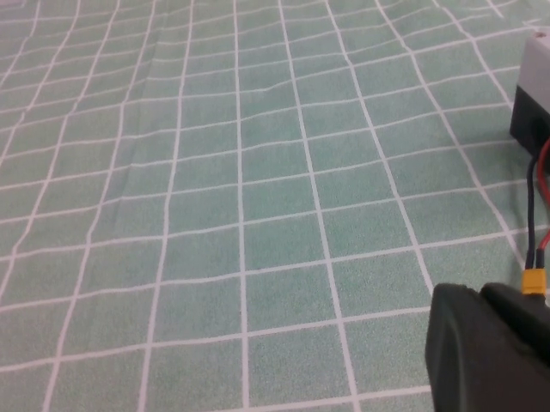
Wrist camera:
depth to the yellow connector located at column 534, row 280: 25.0 centimeters
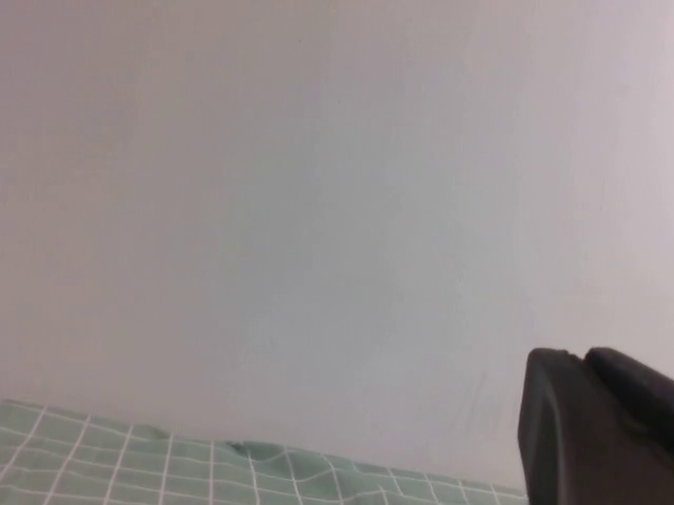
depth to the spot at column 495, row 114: 75.3 centimeters
